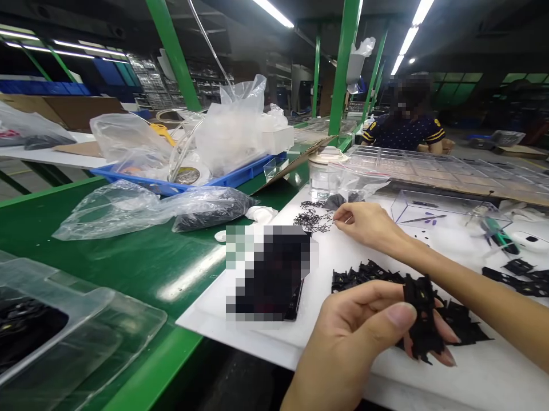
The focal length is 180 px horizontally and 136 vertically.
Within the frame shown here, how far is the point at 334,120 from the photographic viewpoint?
24.95 inches

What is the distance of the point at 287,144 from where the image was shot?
742 mm

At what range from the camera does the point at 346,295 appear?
14.3 centimetres

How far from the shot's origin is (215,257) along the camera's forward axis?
33.4cm

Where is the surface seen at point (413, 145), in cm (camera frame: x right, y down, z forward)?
(84.0, -48.7, 97.6)

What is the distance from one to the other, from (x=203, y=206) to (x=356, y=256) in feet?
0.996

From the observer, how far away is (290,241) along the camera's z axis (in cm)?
27.6

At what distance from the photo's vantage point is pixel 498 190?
30.8 cm

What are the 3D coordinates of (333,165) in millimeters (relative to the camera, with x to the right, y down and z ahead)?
(111, -101, 328)

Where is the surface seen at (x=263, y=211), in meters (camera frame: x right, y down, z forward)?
(-0.022, 0.018, 0.417)

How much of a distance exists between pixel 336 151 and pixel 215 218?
323 millimetres

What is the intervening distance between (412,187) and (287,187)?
393 mm

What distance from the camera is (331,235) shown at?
314 millimetres

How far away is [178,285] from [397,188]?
53.2 cm

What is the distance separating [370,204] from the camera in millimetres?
248

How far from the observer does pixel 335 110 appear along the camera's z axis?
2.024ft

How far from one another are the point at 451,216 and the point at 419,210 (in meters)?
0.059
